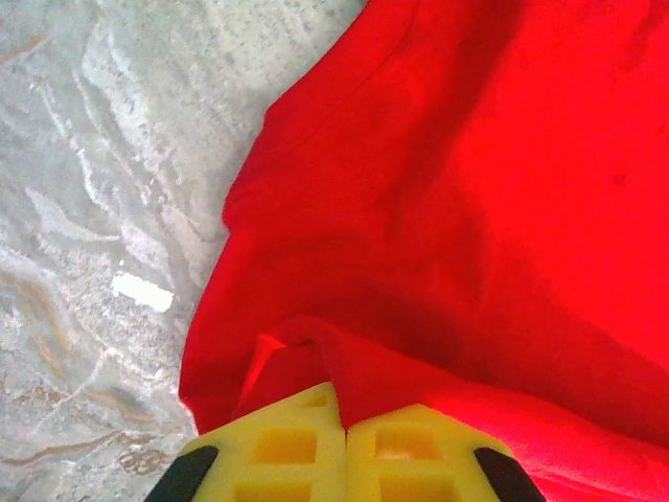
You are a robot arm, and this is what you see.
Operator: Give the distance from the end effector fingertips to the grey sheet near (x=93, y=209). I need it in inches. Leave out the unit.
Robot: 5.4
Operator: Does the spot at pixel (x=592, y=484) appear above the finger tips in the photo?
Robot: no
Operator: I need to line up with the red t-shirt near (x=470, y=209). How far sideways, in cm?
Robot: right 5.7
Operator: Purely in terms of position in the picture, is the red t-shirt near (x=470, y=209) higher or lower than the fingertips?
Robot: higher
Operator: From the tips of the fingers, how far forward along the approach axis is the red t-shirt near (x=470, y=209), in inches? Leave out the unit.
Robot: 4.2
